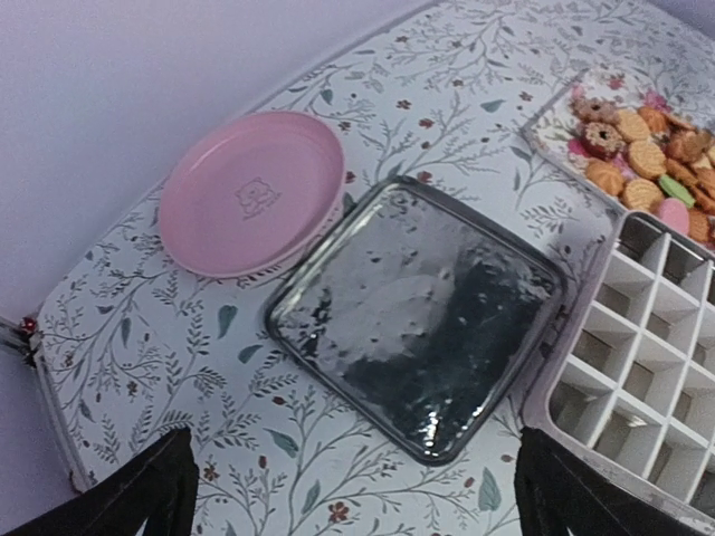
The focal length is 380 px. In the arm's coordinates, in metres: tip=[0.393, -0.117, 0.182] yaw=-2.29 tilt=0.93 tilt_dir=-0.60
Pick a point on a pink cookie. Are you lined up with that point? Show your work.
Pink cookie: at (674, 211)
Where the gripper would land if it went straight down: (397, 448)
Gap right in the picture: about 0.265 m
Gap up in the picture: about 0.160 m
Picture right, in the arm's axes = (cos(yaw), sin(yaw)) = (cos(-2.29), sin(-2.29)) = (-0.659, -0.752)
Picture up, in the arm's axes = (-sin(yaw), cos(yaw)) = (0.752, -0.659)
Move = gap right * picture right + gap up * picture up = 0.265 * (-0.659, -0.752) + 0.160 * (0.752, -0.659) = (-0.054, -0.305) m
New position = tip + move = (0.393, -0.117) + (-0.054, -0.305) = (0.339, -0.422) m
Length of the move = sqrt((-0.054)^2 + (-0.305)^2) = 0.310 m
Lined up (within 0.02 m)? 0.310 >= 0.02, so no
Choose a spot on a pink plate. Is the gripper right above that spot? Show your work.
Pink plate: at (251, 192)
Where the gripper would land if it went straight down: (397, 448)
Gap right in the picture: about -0.134 m
Gap up in the picture: about 0.235 m
Picture right, in the arm's axes = (cos(yaw), sin(yaw)) = (cos(-2.29), sin(-2.29)) = (-0.659, -0.752)
Picture up, in the arm's axes = (-sin(yaw), cos(yaw)) = (0.752, -0.659)
Move = gap right * picture right + gap up * picture up = -0.134 * (-0.659, -0.752) + 0.235 * (0.752, -0.659) = (0.265, -0.054) m
New position = tip + move = (0.393, -0.117) + (0.265, -0.054) = (0.658, -0.171) m
Length of the move = sqrt(0.265^2 + (-0.054)^2) = 0.270 m
Lined up (within 0.02 m)? 0.270 >= 0.02, so no
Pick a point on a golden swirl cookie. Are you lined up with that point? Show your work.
Golden swirl cookie: at (646, 159)
Where the gripper would land if it went straight down: (397, 448)
Gap right in the picture: about 0.270 m
Gap up in the picture: about 0.230 m
Picture right, in the arm's axes = (cos(yaw), sin(yaw)) = (cos(-2.29), sin(-2.29)) = (-0.659, -0.752)
Picture up, in the arm's axes = (-sin(yaw), cos(yaw)) = (0.752, -0.659)
Move = gap right * picture right + gap up * picture up = 0.270 * (-0.659, -0.752) + 0.230 * (0.752, -0.659) = (-0.005, -0.355) m
New position = tip + move = (0.393, -0.117) + (-0.005, -0.355) = (0.388, -0.472) m
Length of the move = sqrt((-0.005)^2 + (-0.355)^2) = 0.355 m
Lined up (within 0.02 m)? 0.355 >= 0.02, so no
